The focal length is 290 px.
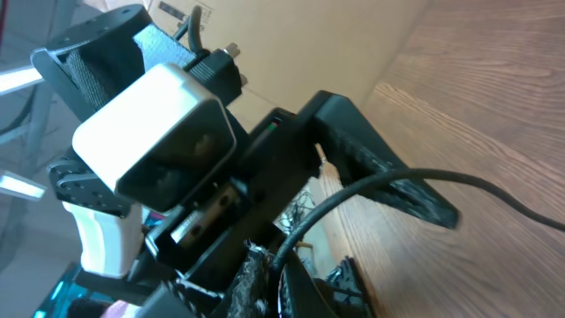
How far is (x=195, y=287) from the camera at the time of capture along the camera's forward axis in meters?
0.153

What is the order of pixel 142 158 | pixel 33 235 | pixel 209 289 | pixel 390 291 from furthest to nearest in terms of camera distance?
pixel 33 235 > pixel 390 291 > pixel 209 289 > pixel 142 158

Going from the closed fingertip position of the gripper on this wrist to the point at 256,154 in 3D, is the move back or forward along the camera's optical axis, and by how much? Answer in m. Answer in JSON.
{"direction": "forward", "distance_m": 0.054}

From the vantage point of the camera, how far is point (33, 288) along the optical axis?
4.038 metres

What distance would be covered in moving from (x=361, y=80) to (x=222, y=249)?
842 millimetres

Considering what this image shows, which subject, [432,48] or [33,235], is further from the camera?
[33,235]

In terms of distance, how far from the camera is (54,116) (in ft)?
11.534

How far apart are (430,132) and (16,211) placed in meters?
5.072

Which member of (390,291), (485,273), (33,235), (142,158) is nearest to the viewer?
(142,158)

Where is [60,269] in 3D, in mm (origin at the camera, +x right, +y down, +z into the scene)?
(-3213, 1631, 4152)

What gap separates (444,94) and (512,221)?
318mm

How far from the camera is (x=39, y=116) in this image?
3.365 metres

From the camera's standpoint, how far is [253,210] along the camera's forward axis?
16.0cm

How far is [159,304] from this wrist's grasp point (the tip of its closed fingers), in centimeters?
6.2

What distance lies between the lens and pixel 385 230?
1.946ft

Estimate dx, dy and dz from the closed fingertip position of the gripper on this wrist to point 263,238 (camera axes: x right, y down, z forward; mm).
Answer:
(-10, 14, 78)

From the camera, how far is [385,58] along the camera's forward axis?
2.866 feet

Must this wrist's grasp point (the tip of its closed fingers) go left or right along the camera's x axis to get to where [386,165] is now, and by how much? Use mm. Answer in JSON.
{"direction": "right", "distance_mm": 50}

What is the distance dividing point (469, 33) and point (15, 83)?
3.354 metres

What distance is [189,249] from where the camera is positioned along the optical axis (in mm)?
150

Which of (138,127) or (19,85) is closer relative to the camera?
(138,127)

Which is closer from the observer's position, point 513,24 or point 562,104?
point 562,104

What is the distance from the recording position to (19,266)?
3.981 m

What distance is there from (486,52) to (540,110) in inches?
7.63

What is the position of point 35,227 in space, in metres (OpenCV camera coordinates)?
(-3.379, 0.976, 3.911)

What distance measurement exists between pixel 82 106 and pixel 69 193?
93 millimetres

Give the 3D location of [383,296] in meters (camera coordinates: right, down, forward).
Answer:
(0.191, 0.256, 0.526)
